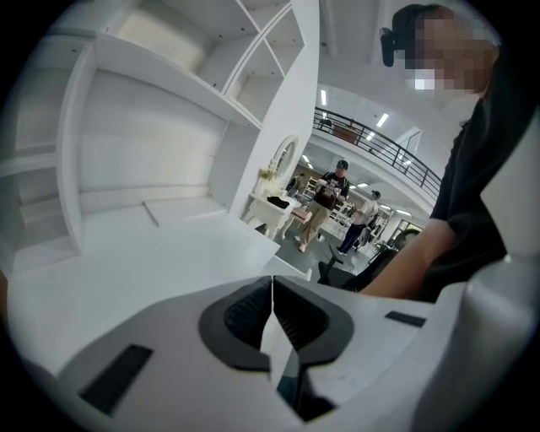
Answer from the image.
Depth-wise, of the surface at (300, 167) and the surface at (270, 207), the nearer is the surface at (270, 207).
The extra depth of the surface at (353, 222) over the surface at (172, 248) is 98.3 inches.
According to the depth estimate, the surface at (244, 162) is 25.5 inches from the camera.
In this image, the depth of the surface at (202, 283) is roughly 12.3 inches.
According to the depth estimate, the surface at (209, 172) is 29.1 inches from the camera.
